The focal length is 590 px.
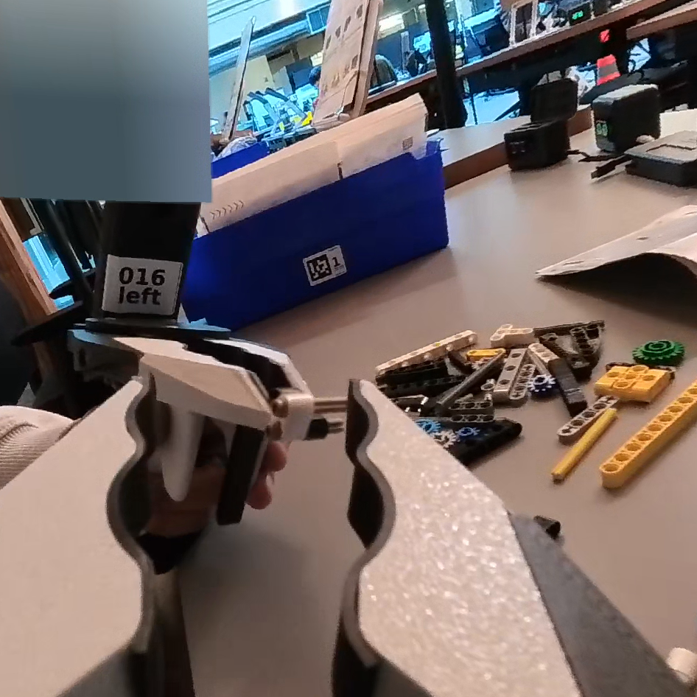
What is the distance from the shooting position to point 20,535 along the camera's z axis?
0.08m

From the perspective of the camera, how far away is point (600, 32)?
8.542ft

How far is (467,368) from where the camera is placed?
38.1 cm

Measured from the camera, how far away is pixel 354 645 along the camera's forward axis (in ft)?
0.23

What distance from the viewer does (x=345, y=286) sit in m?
0.65

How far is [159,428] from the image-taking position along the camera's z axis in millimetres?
223

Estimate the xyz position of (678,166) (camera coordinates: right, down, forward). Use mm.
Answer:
(271, -143, 596)

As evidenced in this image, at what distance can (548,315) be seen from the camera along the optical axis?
432 millimetres

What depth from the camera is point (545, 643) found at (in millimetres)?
72

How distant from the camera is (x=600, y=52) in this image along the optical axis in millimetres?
2592
